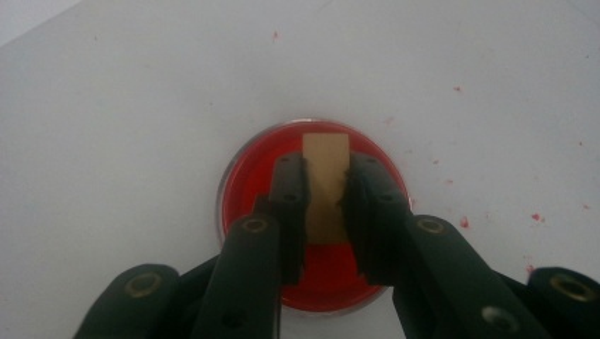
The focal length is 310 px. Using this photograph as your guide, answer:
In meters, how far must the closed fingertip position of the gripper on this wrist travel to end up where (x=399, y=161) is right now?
0.056

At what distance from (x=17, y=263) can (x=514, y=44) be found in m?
0.268

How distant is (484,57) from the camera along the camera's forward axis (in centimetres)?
17.6

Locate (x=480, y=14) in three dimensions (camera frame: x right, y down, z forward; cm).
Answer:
(10.9, -9.3, 18.4)

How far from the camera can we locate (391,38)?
170 mm

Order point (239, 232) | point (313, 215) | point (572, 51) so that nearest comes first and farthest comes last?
point (239, 232) → point (313, 215) → point (572, 51)

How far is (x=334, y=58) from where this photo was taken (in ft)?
0.528

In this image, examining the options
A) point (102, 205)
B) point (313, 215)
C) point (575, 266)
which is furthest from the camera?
point (575, 266)

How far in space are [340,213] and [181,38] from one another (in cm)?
11.9

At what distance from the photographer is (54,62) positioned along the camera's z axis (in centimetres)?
13.9

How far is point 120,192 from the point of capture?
5.04 inches

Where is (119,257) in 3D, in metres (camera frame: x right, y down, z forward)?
(-0.071, 0.035, 0.121)

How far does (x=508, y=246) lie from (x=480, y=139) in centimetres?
5.5

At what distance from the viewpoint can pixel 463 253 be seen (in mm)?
63

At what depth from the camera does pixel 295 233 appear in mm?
78

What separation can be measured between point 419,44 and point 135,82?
149 millimetres

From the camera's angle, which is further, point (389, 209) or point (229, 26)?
point (229, 26)

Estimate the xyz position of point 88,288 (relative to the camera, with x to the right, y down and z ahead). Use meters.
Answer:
(-0.081, 0.046, 0.117)

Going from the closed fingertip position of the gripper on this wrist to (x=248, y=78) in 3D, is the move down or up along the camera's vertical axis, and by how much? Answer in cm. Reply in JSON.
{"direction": "up", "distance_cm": 5.1}

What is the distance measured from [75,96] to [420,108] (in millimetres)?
165

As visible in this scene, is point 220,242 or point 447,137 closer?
point 220,242

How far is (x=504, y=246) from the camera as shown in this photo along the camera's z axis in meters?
0.146

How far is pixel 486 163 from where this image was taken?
0.157 metres

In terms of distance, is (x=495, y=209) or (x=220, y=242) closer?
(x=220, y=242)

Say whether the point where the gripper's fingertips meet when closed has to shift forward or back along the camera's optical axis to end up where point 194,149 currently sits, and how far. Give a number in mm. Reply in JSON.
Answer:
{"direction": "forward", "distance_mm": 25}

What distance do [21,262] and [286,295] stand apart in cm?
10.2

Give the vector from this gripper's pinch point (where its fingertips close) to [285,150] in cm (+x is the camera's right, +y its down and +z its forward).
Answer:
(-1.5, -1.5, 2.0)
